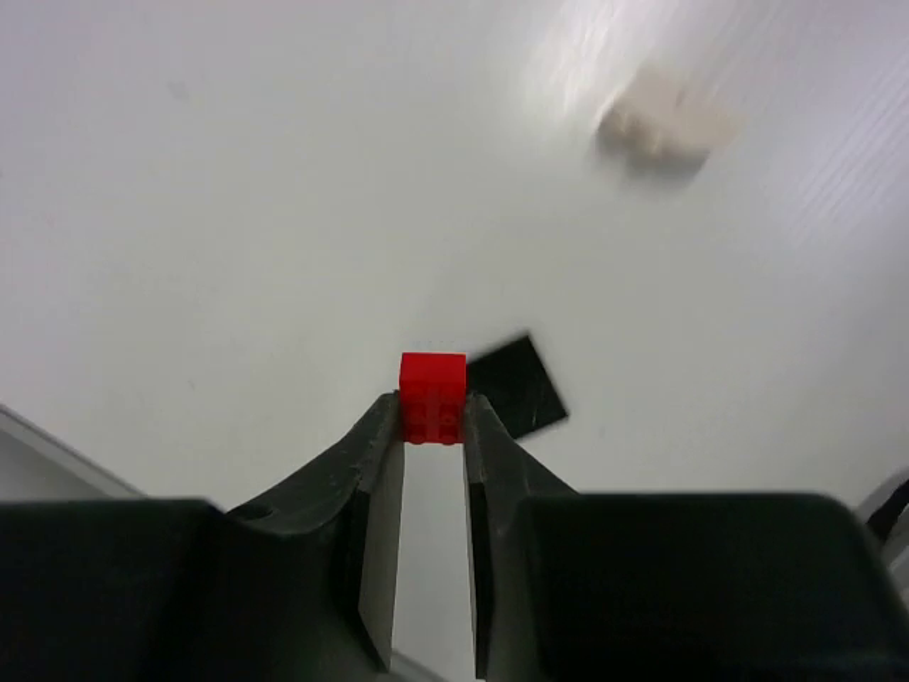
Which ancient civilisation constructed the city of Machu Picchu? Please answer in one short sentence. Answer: Machu Picchu was constructed by the Inca civilisation.
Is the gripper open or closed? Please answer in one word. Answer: Closed
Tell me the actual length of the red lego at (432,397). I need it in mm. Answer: roughly 23 millimetres
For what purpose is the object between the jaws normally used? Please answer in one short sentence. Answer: It is normally used for building toy models by joining it with other bricks.
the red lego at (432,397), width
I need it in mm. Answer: roughly 16 millimetres
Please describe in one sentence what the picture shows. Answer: A dark two-fingered gripper holds a small red toy brick above a white surface, on which lie a flat black patch and a blurry pale beige object.
